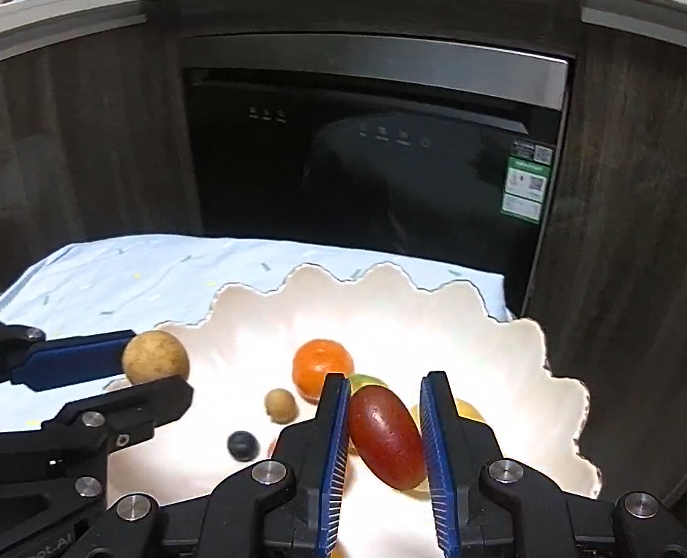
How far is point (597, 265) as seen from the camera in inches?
16.54

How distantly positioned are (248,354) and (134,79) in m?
0.559

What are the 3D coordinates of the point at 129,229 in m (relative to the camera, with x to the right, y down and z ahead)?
(-0.383, -0.085, 0.735)

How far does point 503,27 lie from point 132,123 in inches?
23.32

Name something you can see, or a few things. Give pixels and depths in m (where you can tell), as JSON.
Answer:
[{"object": "dark berry", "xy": [243, 446], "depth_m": 0.272}, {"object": "round brown fruit", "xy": [154, 358], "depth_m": 0.153}, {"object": "dark red oval fruit", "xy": [388, 436]}, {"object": "white scalloped bowl", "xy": [450, 305], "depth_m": 0.320}, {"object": "small brown fruit", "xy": [279, 404], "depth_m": 0.294}, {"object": "mandarin", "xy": [321, 366]}]

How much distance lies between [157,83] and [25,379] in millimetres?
687

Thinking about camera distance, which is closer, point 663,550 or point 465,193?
point 663,550

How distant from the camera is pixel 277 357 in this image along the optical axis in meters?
0.335

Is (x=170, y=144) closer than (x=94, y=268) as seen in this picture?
No

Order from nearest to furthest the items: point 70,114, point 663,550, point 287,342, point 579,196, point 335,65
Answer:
1. point 663,550
2. point 287,342
3. point 579,196
4. point 335,65
5. point 70,114

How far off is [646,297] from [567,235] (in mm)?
113

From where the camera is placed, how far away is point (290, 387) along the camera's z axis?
1.074ft

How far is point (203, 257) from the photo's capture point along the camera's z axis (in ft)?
1.588

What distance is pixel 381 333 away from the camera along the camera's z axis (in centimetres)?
33.8

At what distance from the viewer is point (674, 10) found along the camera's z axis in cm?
25.1

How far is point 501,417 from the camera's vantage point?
0.880 feet

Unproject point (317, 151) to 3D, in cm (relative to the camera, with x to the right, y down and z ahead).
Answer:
(-3.6, -16.7, 57.4)

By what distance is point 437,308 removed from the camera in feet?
1.065
